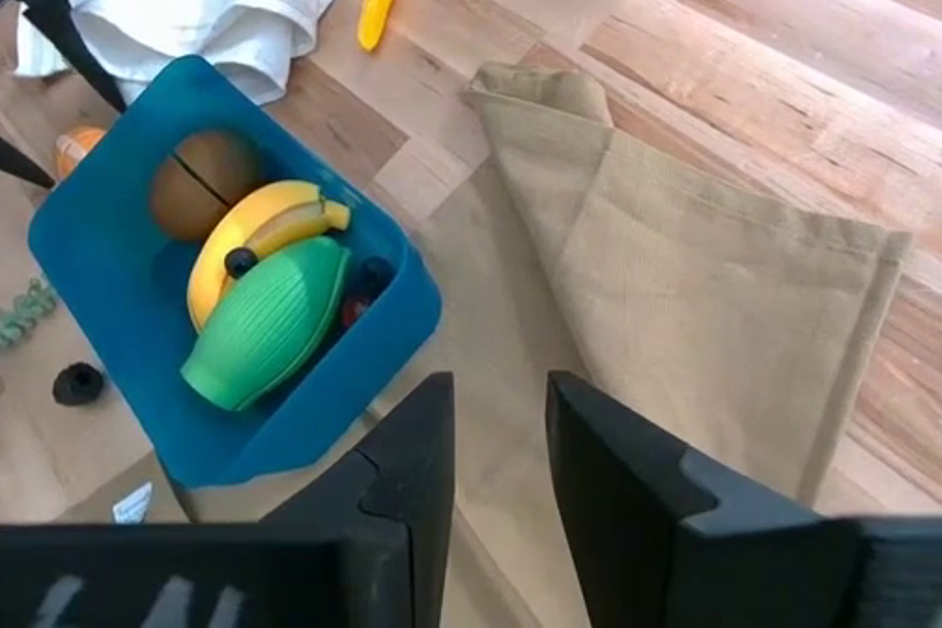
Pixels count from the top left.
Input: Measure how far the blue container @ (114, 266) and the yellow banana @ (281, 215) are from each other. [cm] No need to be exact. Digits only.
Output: 11
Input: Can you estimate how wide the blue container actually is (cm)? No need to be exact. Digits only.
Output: 13
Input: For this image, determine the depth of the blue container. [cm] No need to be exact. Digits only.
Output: 32
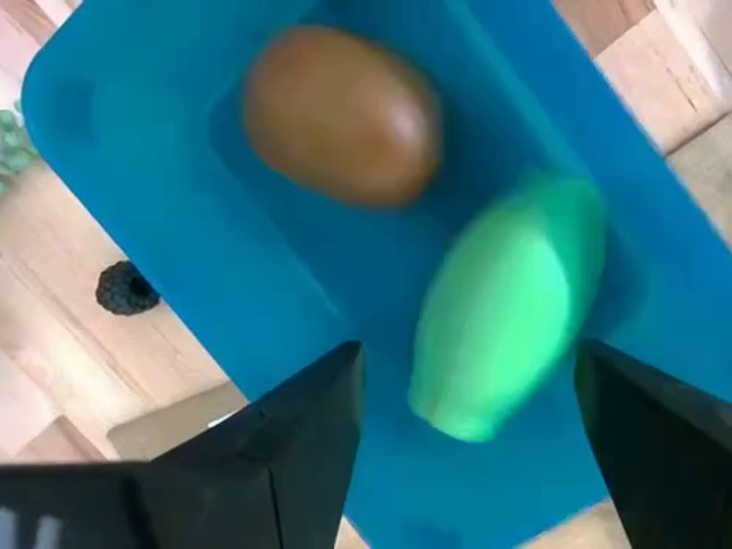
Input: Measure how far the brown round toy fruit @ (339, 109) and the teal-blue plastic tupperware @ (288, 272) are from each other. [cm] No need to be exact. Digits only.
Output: 8
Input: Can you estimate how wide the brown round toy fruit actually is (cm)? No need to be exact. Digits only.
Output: 6
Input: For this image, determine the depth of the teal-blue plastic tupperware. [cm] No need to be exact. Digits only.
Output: 19
